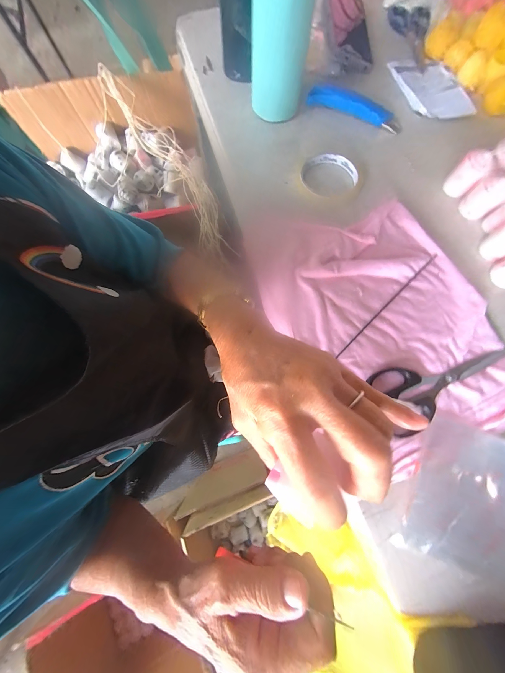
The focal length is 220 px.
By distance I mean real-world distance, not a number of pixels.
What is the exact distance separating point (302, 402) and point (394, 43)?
67.8 centimetres

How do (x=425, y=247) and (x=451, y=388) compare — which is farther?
(x=425, y=247)

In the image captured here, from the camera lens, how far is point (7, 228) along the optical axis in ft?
0.455

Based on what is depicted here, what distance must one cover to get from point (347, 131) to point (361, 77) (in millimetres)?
142

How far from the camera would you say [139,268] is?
227 mm

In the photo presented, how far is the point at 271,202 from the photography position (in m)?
0.312

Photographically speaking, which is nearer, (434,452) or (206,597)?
(206,597)

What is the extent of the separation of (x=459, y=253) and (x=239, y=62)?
440 millimetres

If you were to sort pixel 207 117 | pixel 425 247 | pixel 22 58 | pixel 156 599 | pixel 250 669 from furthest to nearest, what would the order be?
pixel 22 58
pixel 207 117
pixel 425 247
pixel 156 599
pixel 250 669

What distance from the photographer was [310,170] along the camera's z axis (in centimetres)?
31.4

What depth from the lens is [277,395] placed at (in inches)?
4.66

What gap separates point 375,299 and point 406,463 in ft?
0.586

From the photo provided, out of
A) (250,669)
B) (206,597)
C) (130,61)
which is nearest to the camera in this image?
(250,669)

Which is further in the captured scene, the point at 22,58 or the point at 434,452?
the point at 22,58

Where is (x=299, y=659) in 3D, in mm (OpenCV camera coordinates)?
(27, 185, 124)

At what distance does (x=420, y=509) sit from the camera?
209 mm

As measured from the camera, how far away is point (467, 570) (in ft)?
0.657

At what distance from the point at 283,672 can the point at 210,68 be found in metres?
0.706

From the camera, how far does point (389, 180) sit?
301mm

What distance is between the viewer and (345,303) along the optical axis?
260 millimetres

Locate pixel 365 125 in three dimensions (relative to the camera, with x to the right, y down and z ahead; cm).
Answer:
(17.2, -32.2, 33.0)

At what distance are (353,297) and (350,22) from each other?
842mm

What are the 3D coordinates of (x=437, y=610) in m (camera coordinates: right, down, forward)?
(0.167, 0.248, 0.196)
